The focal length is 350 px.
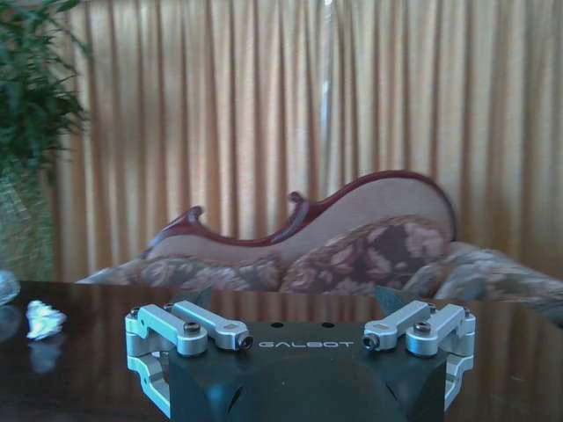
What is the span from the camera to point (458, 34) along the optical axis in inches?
84.54

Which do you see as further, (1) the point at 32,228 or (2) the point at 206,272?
(1) the point at 32,228

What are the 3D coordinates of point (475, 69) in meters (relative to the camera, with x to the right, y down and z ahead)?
(1.242, -0.910, 2.149)

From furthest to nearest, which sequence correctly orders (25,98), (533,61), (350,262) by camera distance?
(533,61)
(25,98)
(350,262)

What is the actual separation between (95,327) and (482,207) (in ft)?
7.674

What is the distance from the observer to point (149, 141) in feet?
8.176

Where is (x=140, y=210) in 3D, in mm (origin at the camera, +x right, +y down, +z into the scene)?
(-1027, -20, 2559)

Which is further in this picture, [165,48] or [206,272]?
[165,48]

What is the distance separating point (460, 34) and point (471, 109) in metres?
0.473

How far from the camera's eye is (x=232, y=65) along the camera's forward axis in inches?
92.78

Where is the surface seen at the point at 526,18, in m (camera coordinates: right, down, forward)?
(1.515, -1.188, 2.088)

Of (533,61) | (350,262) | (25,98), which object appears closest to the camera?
(350,262)

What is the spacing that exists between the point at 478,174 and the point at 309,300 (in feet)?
6.677

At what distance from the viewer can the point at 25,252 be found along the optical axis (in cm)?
196.0

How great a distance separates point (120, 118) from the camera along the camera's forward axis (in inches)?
98.53

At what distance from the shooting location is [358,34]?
2.241 m

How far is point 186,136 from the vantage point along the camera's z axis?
2.459 metres

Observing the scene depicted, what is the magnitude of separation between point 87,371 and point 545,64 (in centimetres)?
275.5

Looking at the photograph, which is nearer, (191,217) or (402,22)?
(191,217)

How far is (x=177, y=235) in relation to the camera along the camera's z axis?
6.295 ft

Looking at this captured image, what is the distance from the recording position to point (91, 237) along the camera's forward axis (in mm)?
2583

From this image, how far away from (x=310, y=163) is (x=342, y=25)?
0.916 meters

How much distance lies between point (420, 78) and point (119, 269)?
211.8cm
